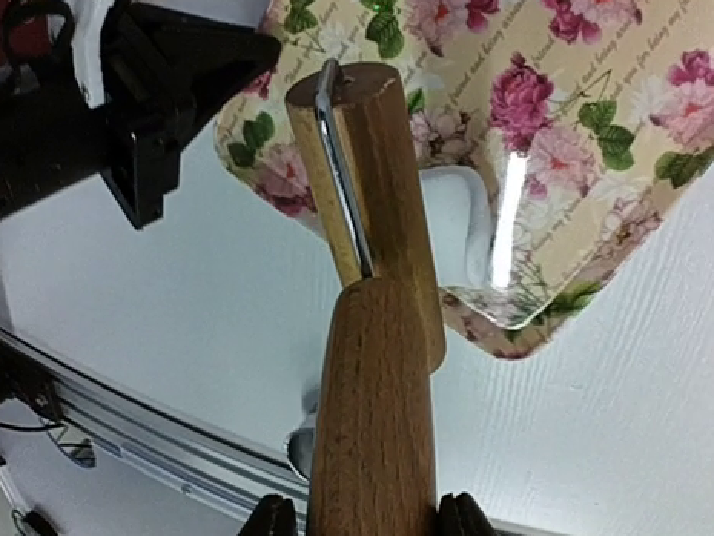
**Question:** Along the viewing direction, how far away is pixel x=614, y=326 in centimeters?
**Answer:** 26.1

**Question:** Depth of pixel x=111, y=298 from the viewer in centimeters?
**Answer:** 41.0

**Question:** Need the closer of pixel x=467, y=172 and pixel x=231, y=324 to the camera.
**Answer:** pixel x=467, y=172

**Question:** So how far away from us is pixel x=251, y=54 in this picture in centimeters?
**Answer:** 23.5

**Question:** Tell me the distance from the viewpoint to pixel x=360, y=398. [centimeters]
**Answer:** 10.1

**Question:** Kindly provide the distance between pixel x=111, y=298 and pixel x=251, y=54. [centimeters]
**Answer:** 26.6

